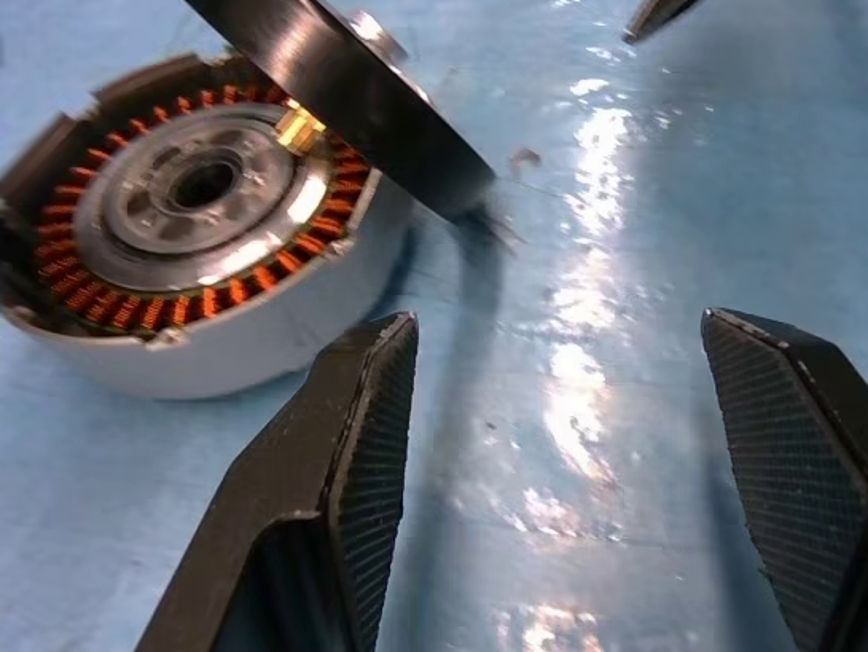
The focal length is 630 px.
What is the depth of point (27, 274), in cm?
13.5
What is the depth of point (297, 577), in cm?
6.2
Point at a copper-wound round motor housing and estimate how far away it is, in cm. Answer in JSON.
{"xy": [185, 257], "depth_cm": 13.2}
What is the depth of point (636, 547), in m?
0.12
